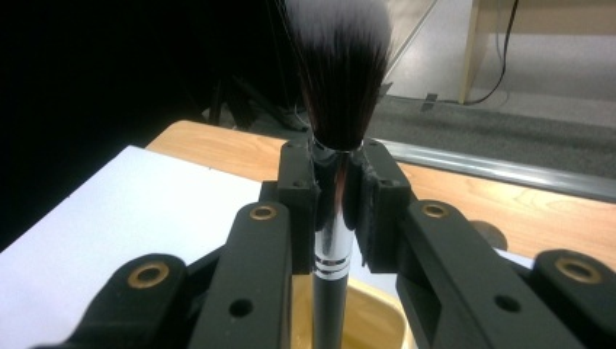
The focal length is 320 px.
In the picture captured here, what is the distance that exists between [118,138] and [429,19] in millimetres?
1993

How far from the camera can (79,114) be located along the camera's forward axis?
3.210 ft

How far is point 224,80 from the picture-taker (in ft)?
4.683

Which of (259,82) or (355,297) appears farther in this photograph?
(259,82)

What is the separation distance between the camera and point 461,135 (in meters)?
1.319

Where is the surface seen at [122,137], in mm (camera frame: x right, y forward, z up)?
(-657, 1118, 131)

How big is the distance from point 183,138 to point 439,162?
0.998 meters

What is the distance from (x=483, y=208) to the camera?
0.343 meters

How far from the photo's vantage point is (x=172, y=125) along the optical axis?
0.598m

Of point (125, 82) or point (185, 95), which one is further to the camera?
point (185, 95)

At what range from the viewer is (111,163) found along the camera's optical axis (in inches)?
20.38

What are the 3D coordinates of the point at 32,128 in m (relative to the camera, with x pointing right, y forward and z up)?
(-0.770, 0.878, 0.128)

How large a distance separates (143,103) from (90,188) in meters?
0.802

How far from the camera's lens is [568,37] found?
1.569 meters

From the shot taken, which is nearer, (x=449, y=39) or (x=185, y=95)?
(x=185, y=95)

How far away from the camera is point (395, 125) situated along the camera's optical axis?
1454mm

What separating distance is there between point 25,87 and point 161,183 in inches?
28.81
